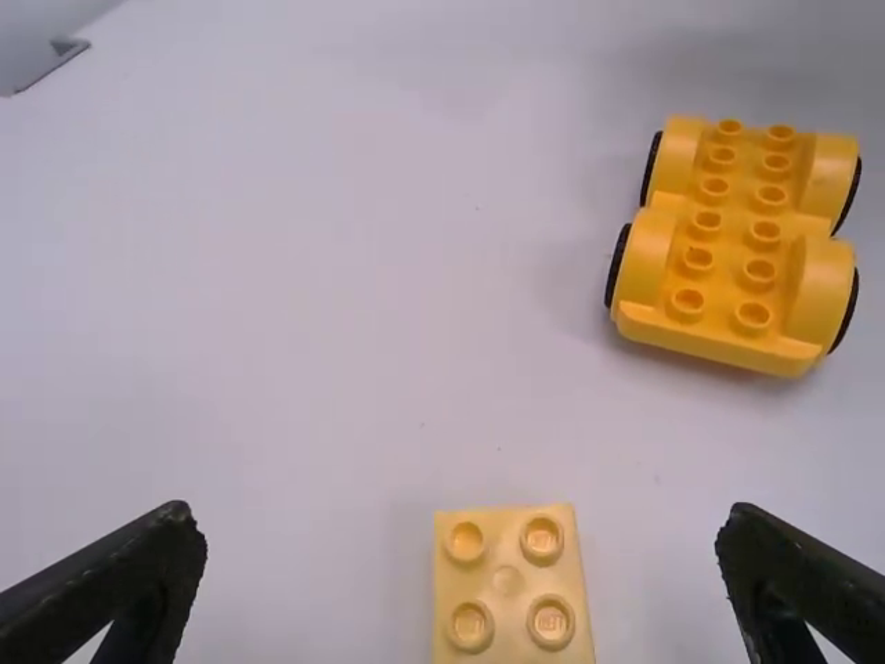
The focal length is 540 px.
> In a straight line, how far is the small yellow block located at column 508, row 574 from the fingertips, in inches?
0.6
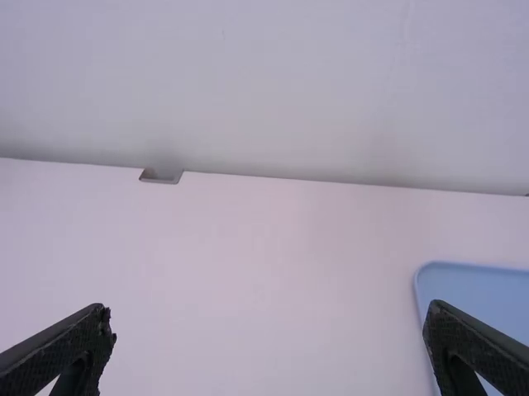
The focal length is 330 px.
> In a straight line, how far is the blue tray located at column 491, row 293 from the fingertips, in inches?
14.5
